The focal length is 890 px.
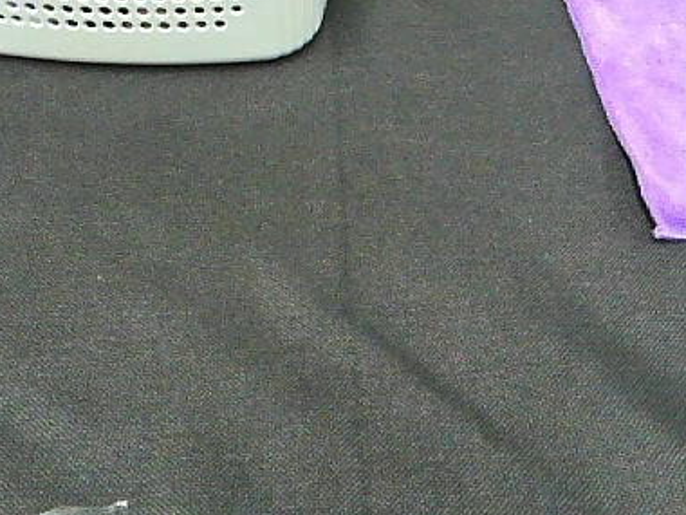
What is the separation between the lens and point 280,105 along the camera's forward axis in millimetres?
502

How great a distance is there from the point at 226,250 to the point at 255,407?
0.086m

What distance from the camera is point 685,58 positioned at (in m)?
0.526

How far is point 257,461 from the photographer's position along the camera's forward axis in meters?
0.379

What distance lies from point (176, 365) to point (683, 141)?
0.296 m

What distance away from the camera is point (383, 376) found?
1.321 feet

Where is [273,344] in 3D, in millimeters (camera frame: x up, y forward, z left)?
(-39, 412, 32)

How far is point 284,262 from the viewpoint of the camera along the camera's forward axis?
0.438 meters

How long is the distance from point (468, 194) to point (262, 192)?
0.108m

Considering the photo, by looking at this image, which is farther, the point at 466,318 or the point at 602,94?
the point at 602,94

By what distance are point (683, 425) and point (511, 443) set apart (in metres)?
0.075

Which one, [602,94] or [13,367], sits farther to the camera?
[602,94]

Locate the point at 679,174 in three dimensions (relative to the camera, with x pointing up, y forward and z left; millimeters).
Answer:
(44, 474, -179)

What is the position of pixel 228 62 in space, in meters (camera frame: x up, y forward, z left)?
(0.114, 0.515, 0.067)

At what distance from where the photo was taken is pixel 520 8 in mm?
553

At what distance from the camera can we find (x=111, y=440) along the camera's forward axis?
15.14 inches

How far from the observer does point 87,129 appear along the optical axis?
1.604 feet

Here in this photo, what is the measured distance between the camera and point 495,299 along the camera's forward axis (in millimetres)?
427

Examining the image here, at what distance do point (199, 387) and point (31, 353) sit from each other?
0.259 feet

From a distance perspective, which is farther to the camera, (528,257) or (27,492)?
(528,257)

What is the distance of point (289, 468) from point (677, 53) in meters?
0.341
